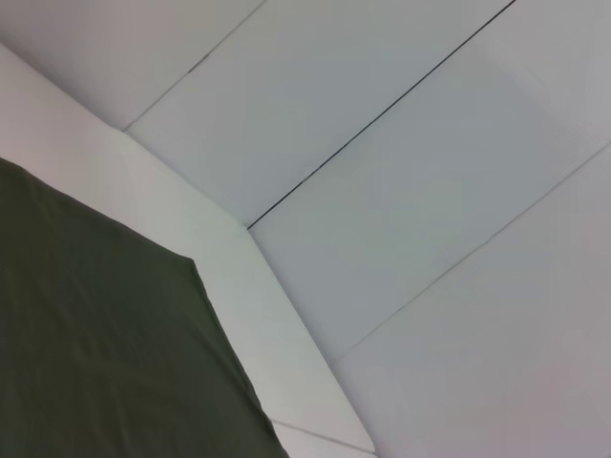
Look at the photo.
Given pixel (115,333) and pixel (432,81), the farther one from the lens is pixel (432,81).
Given pixel (347,154) and pixel (519,214), the farther one from the lens is pixel (347,154).
Given pixel (22,143) and pixel (321,133), the farther one from the lens is pixel (321,133).
The distance from the camera to pixel (355,402) is 1037 mm.
Between pixel (355,402) and pixel (22,143), the distance is 690 mm.
Going straight from pixel (519,214) to pixel (321,133) covers 431 mm.
From pixel (115,333) to pixel (432,81) it is 933 mm.
